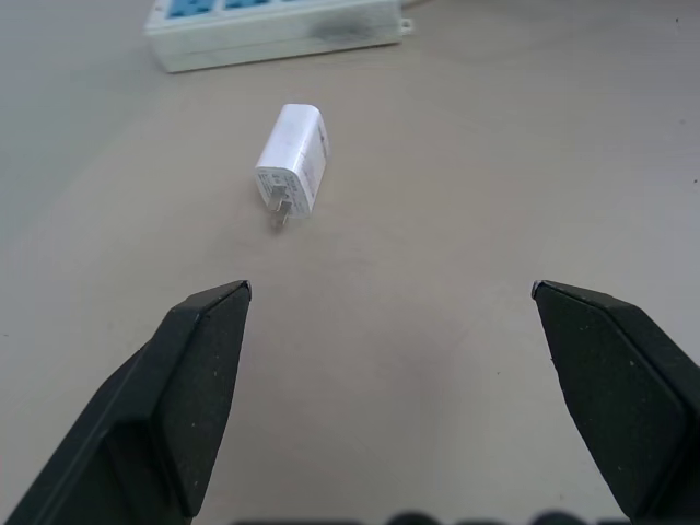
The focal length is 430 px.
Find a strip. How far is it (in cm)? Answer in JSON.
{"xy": [272, 28], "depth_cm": 26.6}
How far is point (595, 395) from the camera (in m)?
0.078
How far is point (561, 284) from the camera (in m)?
0.098
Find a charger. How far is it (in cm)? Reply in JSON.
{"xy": [293, 164], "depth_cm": 18.4}
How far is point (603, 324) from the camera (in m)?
0.076
